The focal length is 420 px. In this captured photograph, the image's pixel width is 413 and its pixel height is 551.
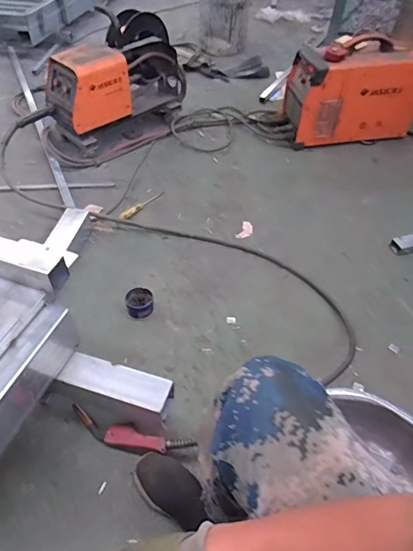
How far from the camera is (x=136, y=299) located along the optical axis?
114.7 centimetres

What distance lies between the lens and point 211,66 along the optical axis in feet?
6.86

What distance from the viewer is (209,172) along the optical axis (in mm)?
1621

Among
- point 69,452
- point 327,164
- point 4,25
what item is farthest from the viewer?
point 4,25

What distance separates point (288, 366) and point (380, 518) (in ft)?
0.68

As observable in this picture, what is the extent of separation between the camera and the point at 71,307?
1.15 m

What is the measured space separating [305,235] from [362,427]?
67.7cm

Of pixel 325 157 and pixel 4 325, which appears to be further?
pixel 325 157

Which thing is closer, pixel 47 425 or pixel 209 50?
pixel 47 425

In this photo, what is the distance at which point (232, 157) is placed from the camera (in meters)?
1.67

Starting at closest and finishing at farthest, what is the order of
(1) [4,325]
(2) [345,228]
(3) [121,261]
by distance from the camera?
(1) [4,325], (3) [121,261], (2) [345,228]

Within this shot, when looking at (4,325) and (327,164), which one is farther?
(327,164)

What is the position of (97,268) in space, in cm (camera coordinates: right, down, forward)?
(-33.0, -1.8, 126.1)

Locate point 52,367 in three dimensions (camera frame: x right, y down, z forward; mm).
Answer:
(-323, 193, 854)

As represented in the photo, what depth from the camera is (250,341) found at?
1130mm

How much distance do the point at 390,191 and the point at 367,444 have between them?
97.9cm

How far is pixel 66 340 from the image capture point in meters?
0.90

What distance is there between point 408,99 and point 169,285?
44.57 inches

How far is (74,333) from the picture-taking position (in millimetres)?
910

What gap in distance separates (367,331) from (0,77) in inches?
77.49

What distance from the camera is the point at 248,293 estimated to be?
121.6cm

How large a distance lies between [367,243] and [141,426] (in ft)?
3.00

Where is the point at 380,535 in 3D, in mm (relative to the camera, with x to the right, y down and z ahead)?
(148, 220, 355)
